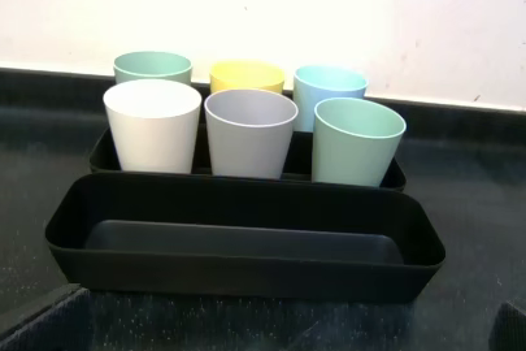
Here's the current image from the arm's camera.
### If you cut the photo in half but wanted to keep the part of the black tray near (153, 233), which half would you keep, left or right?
left

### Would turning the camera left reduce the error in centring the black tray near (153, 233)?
yes

